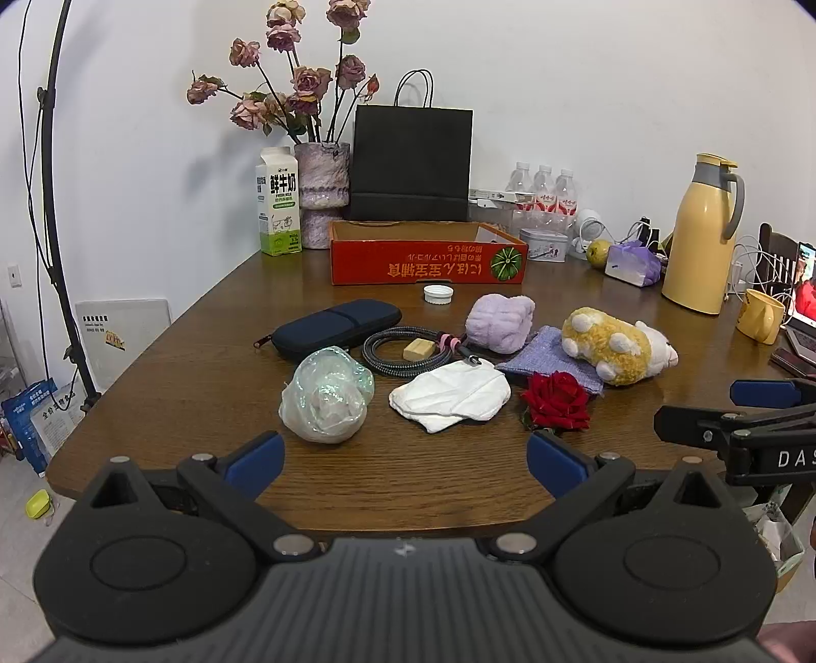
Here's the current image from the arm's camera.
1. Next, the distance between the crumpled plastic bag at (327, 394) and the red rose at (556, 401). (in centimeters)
approx. 16.9 cm
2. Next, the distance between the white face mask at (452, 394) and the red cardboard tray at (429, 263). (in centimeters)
approx. 33.0 cm
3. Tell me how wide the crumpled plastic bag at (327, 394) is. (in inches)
approx. 2.2 in
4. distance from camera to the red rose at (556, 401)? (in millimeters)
approx. 274 mm
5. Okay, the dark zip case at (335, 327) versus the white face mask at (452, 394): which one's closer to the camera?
the white face mask
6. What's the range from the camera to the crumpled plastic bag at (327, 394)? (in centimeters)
approx. 23.4 cm
